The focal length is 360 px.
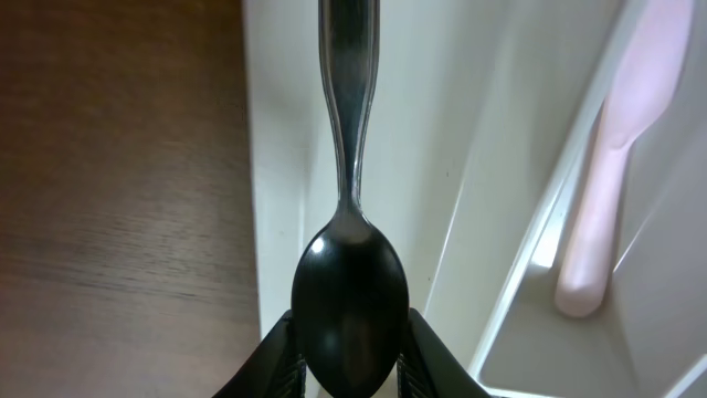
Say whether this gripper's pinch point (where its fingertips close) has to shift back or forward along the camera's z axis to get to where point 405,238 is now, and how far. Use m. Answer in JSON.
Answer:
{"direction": "forward", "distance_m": 0.083}

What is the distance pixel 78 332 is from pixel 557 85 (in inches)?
12.90

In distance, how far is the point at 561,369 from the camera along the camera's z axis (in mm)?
167

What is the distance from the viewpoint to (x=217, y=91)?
0.15 metres

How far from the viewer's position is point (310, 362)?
0.275ft

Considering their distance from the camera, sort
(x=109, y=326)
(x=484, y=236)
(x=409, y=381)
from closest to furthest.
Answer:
(x=409, y=381), (x=484, y=236), (x=109, y=326)

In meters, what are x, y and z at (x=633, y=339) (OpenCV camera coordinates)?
(0.129, 0.065, 0.164)

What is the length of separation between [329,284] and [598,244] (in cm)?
14.2

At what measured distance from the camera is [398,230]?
0.578ft

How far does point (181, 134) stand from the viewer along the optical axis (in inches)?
6.50

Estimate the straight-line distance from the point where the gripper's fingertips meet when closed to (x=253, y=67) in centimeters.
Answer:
7.5

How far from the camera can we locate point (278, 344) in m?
0.07

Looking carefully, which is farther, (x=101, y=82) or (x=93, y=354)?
(x=93, y=354)

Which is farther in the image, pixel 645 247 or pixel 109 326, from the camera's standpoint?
pixel 109 326

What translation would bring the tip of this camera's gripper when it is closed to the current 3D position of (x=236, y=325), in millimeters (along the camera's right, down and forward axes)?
(-75, 47, 136)

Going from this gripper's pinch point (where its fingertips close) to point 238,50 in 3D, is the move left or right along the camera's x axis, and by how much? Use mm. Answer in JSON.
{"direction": "left", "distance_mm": 46}

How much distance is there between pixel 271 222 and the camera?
0.12 m

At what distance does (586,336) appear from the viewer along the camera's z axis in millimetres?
179

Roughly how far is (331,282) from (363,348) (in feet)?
0.06

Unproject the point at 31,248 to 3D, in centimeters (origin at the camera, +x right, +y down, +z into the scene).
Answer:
(-19.5, 2.9, 21.4)

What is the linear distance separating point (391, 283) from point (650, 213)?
14.2cm

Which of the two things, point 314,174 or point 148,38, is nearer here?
point 314,174

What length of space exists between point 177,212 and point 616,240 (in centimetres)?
21.7

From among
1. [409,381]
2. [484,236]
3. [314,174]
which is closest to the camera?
[409,381]

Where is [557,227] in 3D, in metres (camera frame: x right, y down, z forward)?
(0.094, 0.013, 0.166)

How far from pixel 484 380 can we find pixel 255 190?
0.13 m

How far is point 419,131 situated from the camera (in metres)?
0.15
